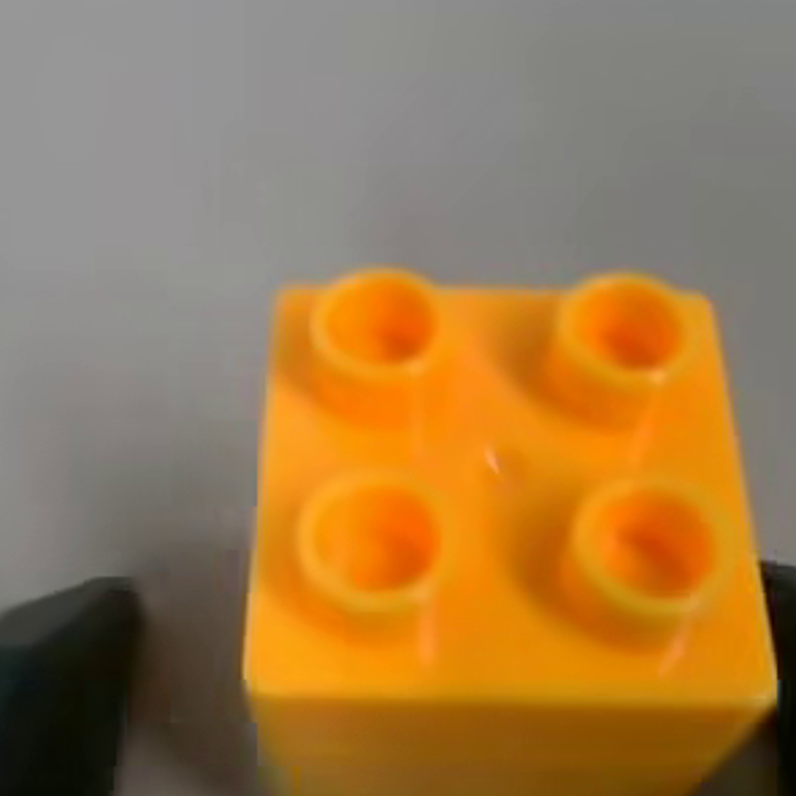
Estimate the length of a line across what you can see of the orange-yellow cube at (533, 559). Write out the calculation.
Actual size ~ 3.3 cm
Opposite edges: (254, 556), (757, 563)
Size in pixels = sqrt((757 - 254)**2 + (563 - 556)**2) = 503 px
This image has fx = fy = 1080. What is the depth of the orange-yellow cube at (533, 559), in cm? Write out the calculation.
Depth = focal length * actual size / size in pixels = 1080 * 3.3 / 503 = 7.1 cm
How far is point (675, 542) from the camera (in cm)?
6.8
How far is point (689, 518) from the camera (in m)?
0.07
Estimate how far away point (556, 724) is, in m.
0.07
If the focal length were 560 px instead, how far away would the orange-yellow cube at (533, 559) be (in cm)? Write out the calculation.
Depth = focal length * actual size / size in pixels = 560 * 3.3 / 503 = 3.7 cm
